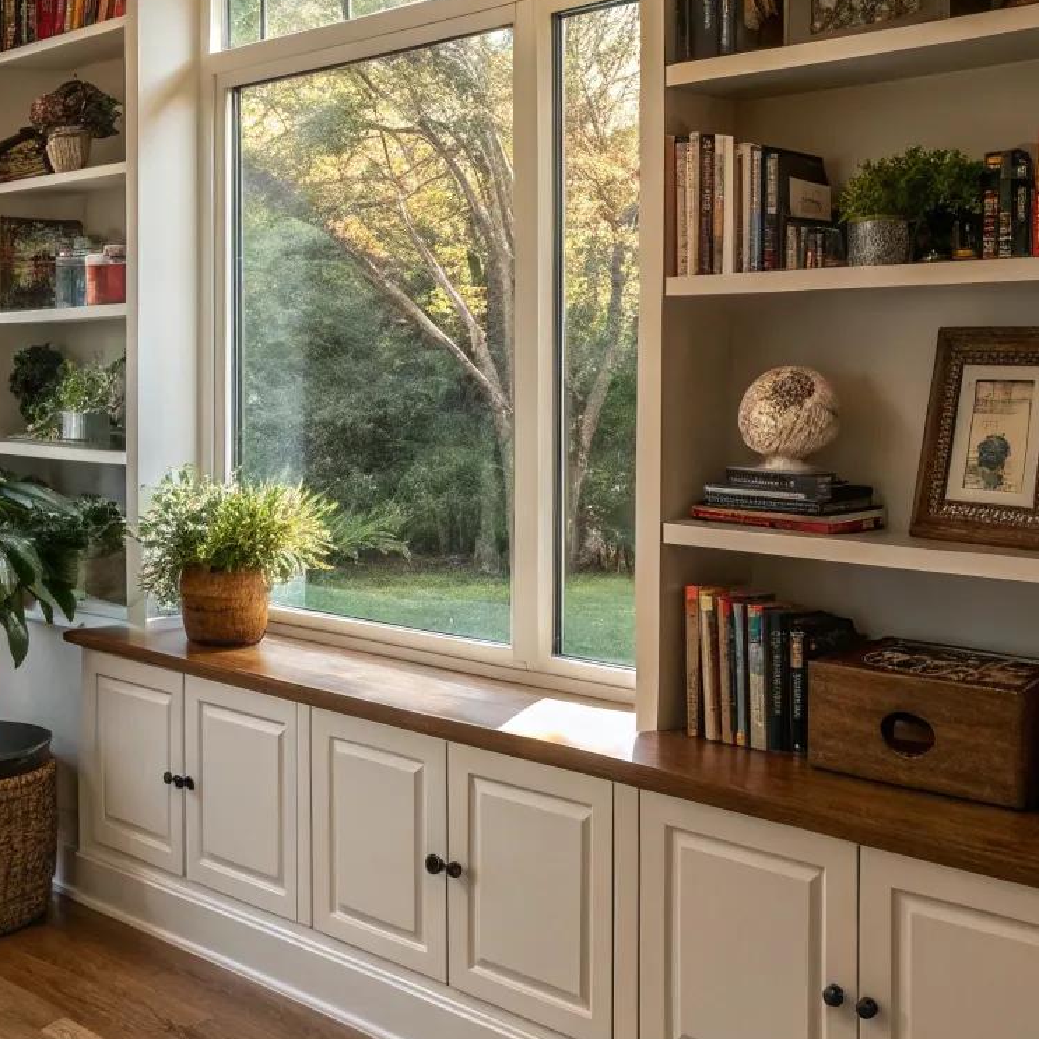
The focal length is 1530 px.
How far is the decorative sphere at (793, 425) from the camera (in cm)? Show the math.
Edges: (787, 365), (787, 471)
Physical size ≈ 18.4 cm
Apparent size = 471 − 365 = 106 px
Depth = focal length × physical size / apparent size = 1530 × 18.4 / 106 = 265.6 cm
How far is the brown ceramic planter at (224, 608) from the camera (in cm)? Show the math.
Edges: (179, 606), (270, 606)
Physical size ≈ 21.6 cm
Apparent size = 270 − 179 = 91 px
Depth = focal length × physical size / apparent size = 1530 × 21.6 / 91 = 363.2 cm
